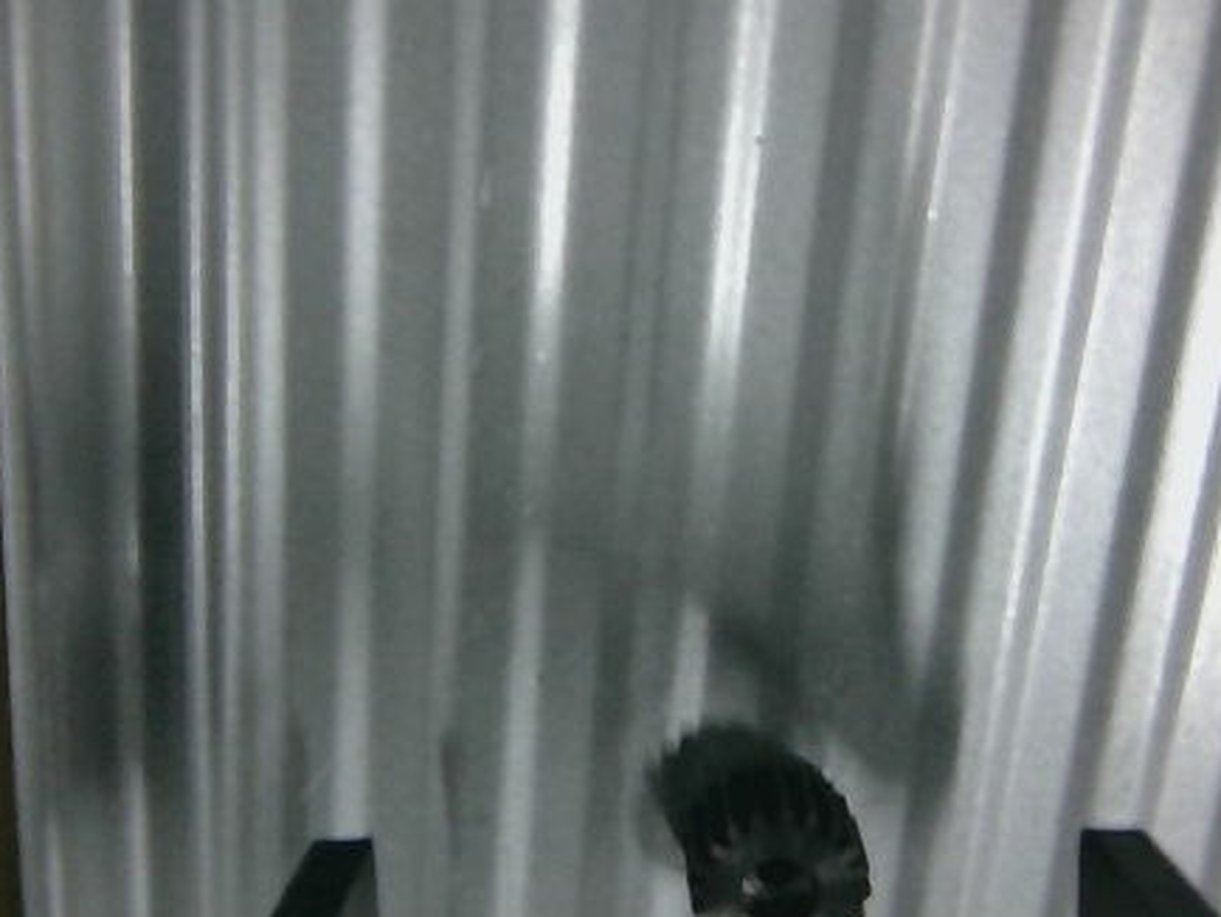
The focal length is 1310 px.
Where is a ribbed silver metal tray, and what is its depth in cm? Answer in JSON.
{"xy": [853, 257], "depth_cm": 14.6}
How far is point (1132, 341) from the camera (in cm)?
15.1
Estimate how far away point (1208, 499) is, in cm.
15.7
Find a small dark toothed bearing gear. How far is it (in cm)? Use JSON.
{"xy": [772, 842], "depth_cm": 15.3}
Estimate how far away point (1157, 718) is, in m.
0.165
